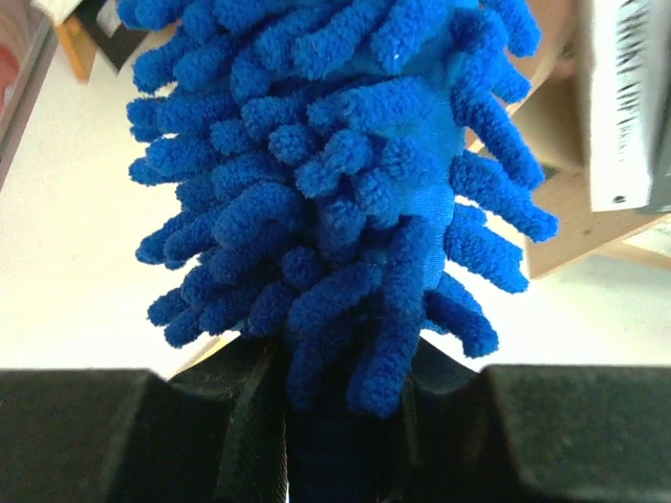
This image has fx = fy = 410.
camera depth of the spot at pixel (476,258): 3.6 inches
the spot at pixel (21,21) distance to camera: 21.2 inches
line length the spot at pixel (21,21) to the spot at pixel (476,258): 27.6 inches
